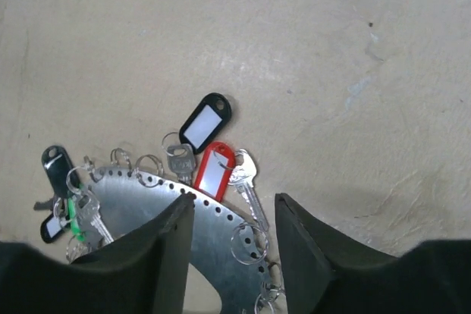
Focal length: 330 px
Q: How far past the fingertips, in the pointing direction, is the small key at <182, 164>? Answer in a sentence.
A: The approach depth from the fingertips to the small key at <182, 164> is about 59 millimetres.
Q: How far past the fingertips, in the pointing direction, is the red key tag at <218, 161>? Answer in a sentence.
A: The approach depth from the fingertips to the red key tag at <218, 161> is about 50 millimetres.
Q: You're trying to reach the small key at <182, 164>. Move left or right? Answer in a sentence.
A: To bring the tool in line with the small key at <182, 164>, nudge it left.
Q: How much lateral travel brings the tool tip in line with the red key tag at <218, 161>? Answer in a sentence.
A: Seen from the wrist camera, the red key tag at <218, 161> is offset from the fingertips by 11 millimetres left.
